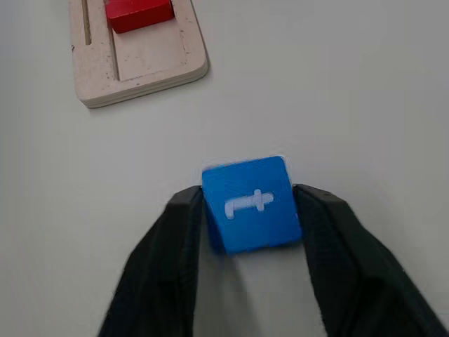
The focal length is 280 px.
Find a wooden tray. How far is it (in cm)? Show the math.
Pixel: (117, 67)
Opposite edges: (73, 54), (203, 43)
Span in pixels = √((203 - 73)² + (54 - 43)²) = 130 px
Actual span ≈ 6.7 cm
Distance = focal length · actual span / span in pixels = 280 · 6.7 / 130 = 14.4 cm
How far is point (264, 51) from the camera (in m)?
0.139
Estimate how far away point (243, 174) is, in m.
0.104
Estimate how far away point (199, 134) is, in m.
0.126
